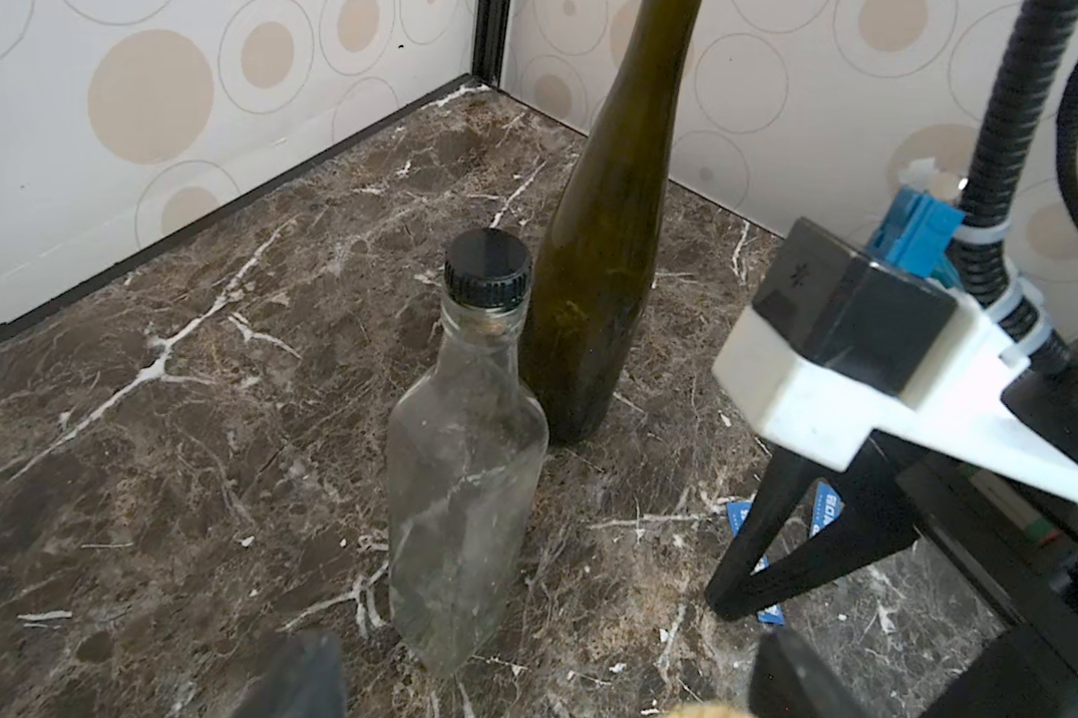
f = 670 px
From the look of it, the black cap at pixel (487, 258) is 0.216 m from the camera.
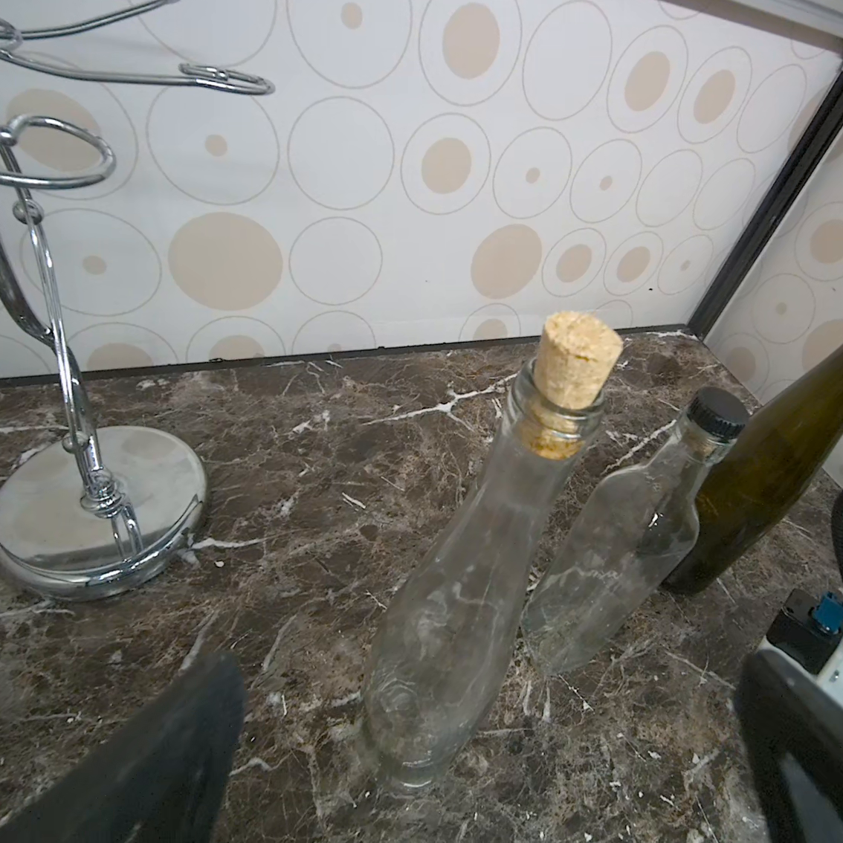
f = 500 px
From the look of it, the cork at pixel (580, 349) is 0.132 m from the camera.
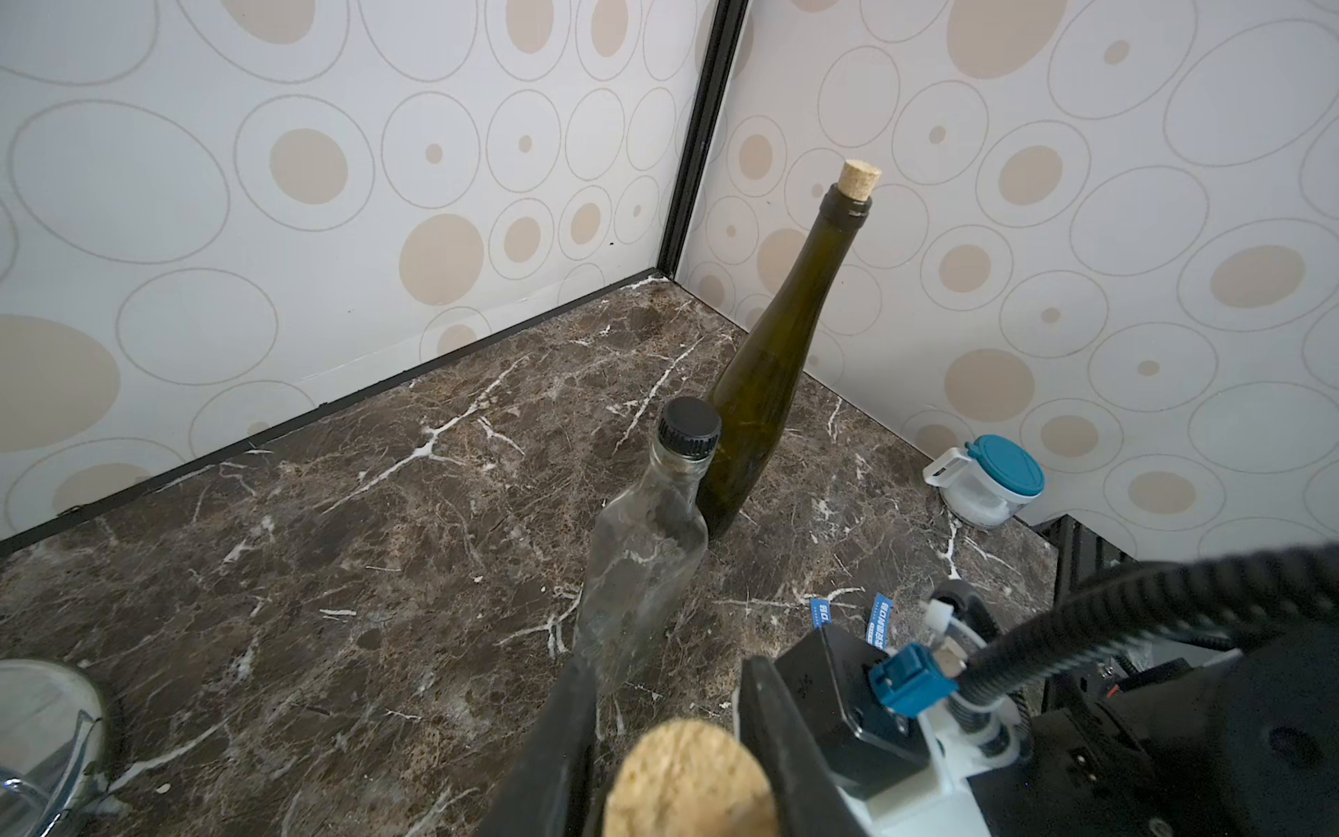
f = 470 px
From the look of it, the cork at pixel (690, 786) is 0.063 m from the camera.
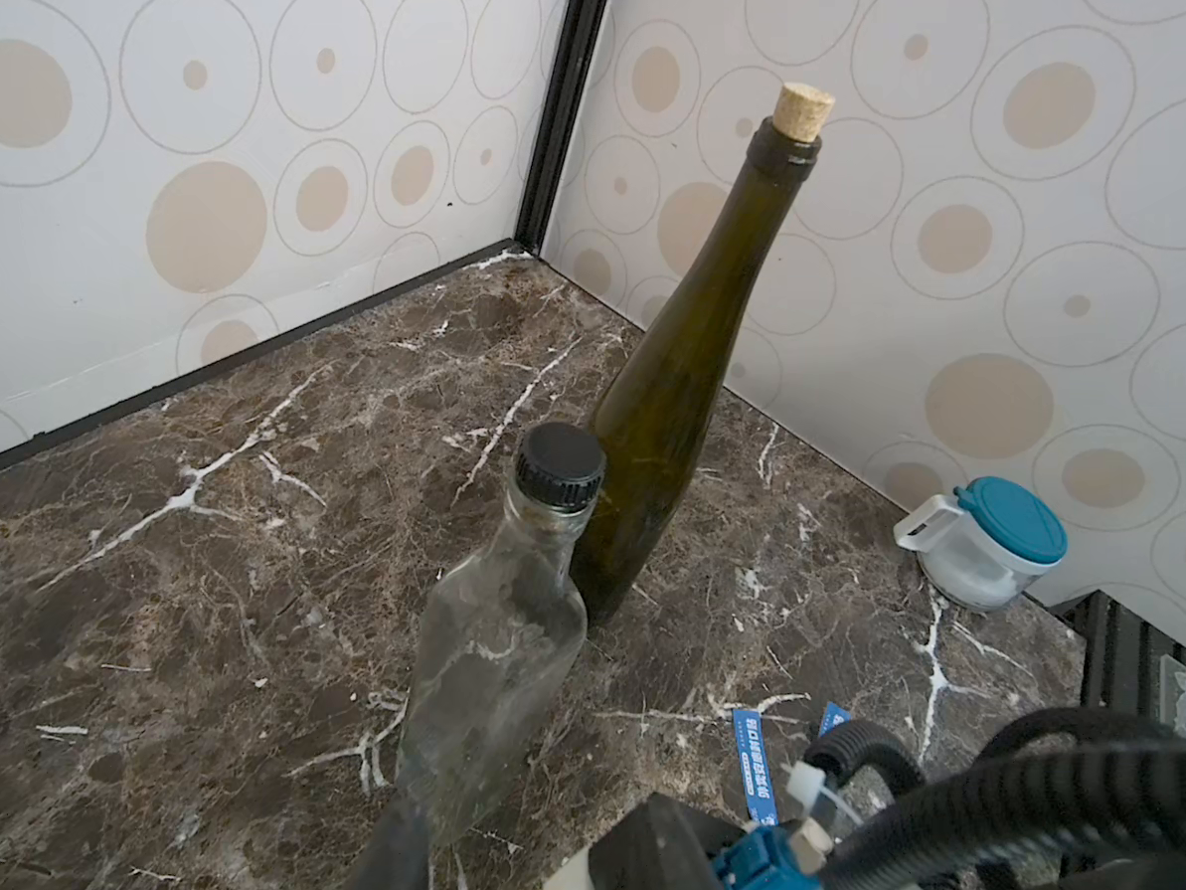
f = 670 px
From the look of it, the bottle at pixel (503, 623) is 0.251 m from the camera.
